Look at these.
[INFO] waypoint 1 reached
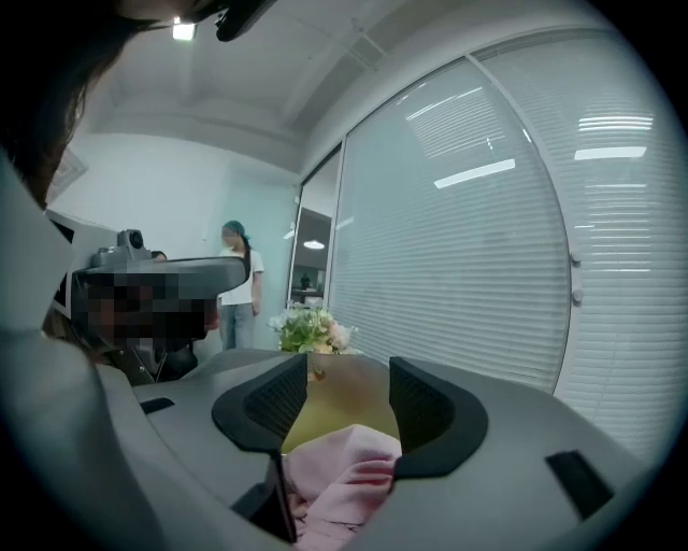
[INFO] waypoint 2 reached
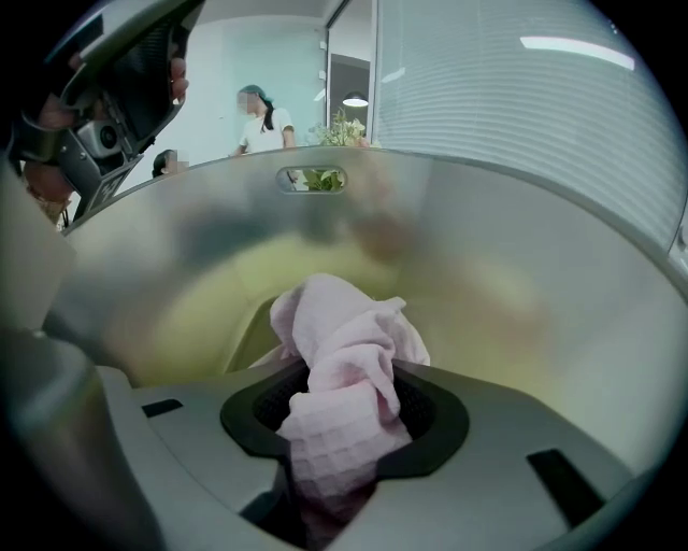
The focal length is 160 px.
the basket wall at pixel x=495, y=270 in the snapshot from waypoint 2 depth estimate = 5 in.
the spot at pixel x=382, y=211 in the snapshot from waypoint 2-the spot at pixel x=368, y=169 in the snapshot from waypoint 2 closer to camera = The spot at pixel x=368, y=169 in the snapshot from waypoint 2.
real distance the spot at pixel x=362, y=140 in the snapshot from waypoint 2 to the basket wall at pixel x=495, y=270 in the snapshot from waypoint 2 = 12 in.
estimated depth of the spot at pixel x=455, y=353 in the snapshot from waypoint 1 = 17 in.
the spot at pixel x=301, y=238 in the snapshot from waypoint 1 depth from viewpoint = 75 in.
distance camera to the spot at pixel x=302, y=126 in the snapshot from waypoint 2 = 48 in.
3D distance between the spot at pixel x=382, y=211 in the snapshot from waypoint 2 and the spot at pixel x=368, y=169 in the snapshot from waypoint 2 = 2 in.
